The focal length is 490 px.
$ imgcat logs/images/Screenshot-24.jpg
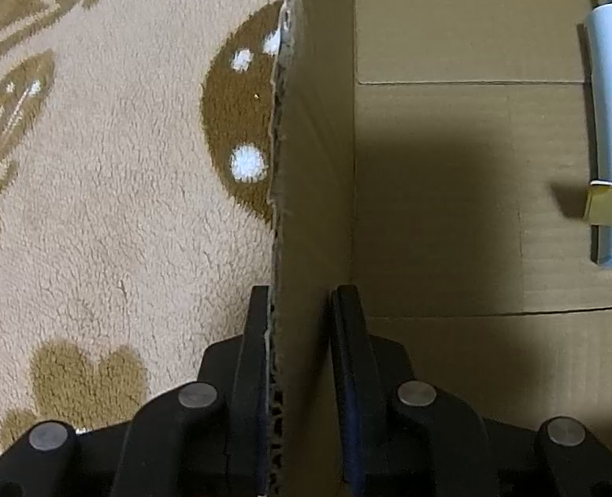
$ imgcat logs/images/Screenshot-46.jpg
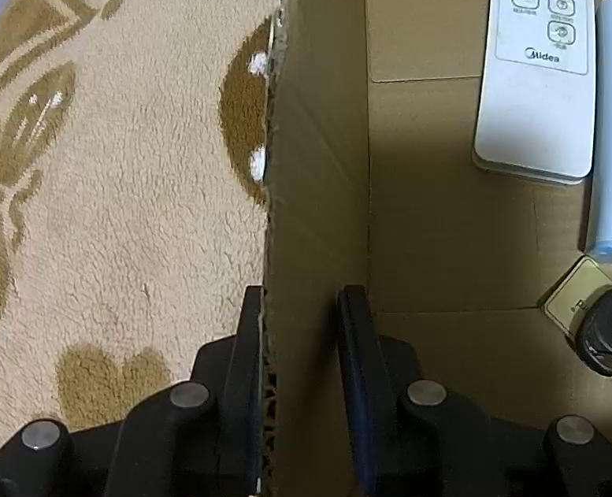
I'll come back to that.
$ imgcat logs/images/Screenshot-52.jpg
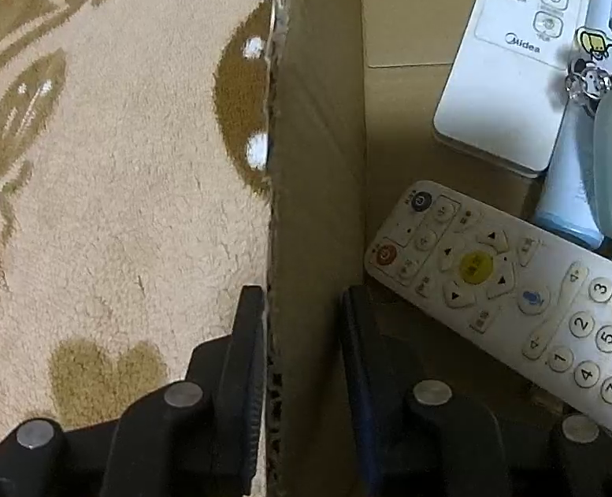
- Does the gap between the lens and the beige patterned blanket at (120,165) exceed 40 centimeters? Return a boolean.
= false
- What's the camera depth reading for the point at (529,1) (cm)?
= 16.7
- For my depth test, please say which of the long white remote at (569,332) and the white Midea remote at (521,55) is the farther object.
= white Midea remote
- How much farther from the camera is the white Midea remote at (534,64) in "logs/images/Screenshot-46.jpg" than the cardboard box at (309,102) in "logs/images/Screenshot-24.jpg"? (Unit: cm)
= 6.0
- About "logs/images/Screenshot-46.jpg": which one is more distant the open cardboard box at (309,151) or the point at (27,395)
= point at (27,395)
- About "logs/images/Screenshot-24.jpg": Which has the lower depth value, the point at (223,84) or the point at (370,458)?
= point at (370,458)
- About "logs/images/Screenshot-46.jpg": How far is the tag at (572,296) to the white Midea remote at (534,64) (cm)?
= 9.2
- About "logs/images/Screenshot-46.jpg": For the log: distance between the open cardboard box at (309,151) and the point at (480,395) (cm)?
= 11.5
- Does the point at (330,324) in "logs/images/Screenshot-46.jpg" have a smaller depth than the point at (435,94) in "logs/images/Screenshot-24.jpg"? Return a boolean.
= true
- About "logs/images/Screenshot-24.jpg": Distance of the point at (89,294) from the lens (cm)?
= 21.5
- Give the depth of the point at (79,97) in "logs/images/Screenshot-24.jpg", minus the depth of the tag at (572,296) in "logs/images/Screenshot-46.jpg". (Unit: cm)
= 8.1
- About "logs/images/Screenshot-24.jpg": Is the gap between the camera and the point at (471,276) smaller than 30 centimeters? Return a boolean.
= true
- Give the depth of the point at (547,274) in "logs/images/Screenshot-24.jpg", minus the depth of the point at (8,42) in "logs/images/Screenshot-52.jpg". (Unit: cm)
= -12.6
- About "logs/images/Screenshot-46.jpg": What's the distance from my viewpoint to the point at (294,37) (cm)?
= 9.9
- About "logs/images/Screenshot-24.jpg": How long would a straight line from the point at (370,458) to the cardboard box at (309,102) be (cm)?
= 7.8
